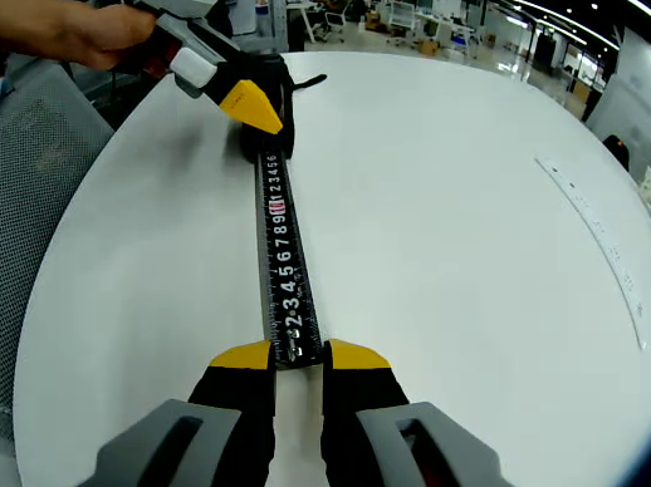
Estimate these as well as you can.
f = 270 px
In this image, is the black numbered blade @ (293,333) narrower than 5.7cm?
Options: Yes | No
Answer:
Yes
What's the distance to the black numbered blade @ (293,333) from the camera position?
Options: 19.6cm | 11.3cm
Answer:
11.3cm
